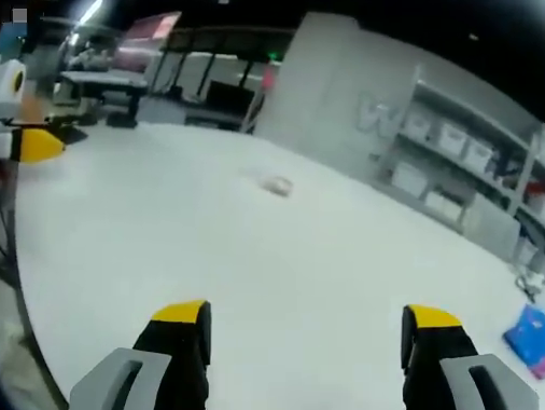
Find the difference in distance from the camera, the spot at (463, 192) versus the spot at (129, 187). Use m. 1.85 meters
Find the difference in distance from the camera, the spot at (469, 134) versus the spot at (145, 267). Use m. 1.74 meters
Find the difference in distance from the camera, the spot at (334, 118) versus the bag at (277, 186). Use m. 2.28 meters
Find the difference in distance from the camera, the spot at (182, 24) versus the spot at (273, 110). Use m. 0.59 meters
